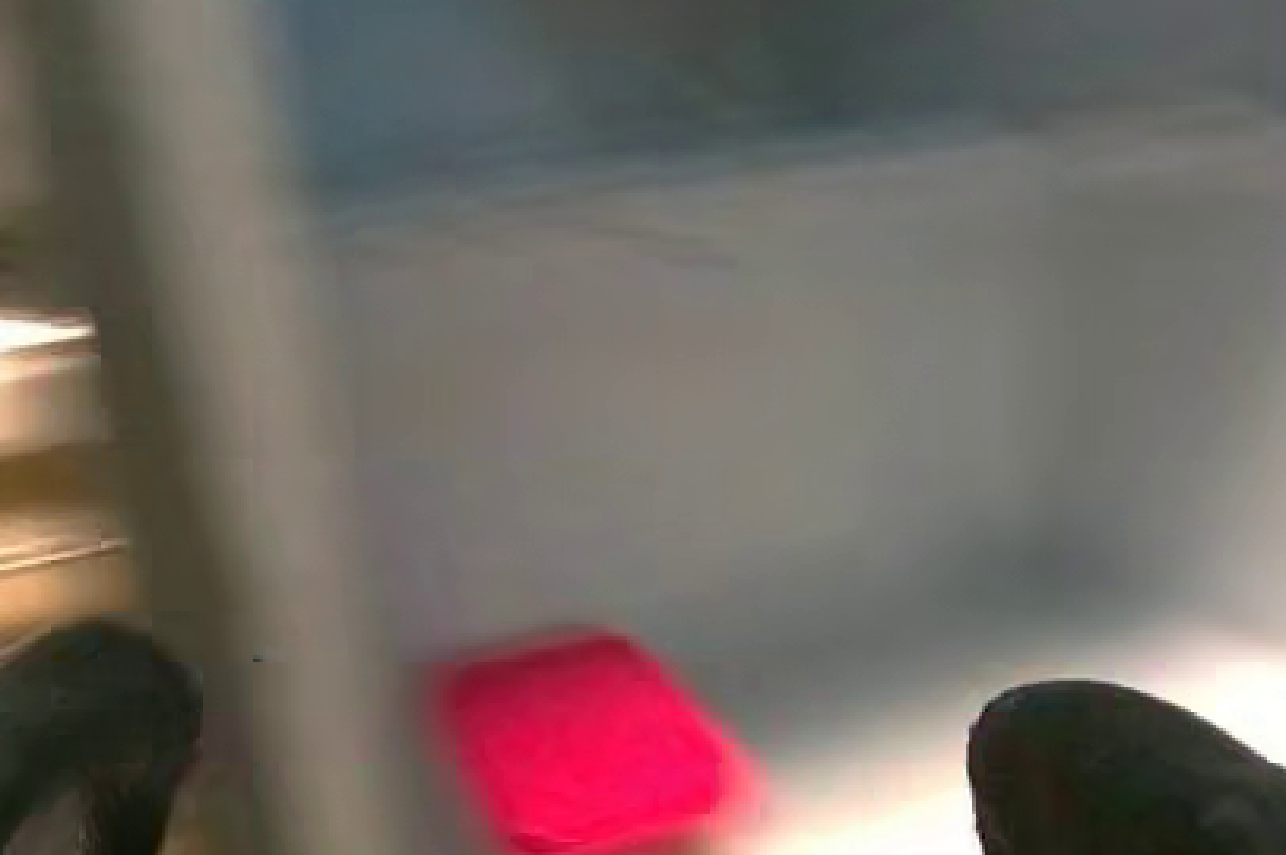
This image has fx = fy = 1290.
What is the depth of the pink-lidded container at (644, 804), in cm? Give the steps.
Physical size ≈ 6.3 cm
Edges: (499, 852), (749, 770)
Size in pixels = √((749 - 499)² + (852 - 770)²) = 263 px
Distance from the camera = focal length × physical size / size in pixels = 1290 × 6.3 / 263 = 30.9 cm
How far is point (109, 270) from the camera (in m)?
0.179
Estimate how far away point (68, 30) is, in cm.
16.6
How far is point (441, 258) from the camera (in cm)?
37.9
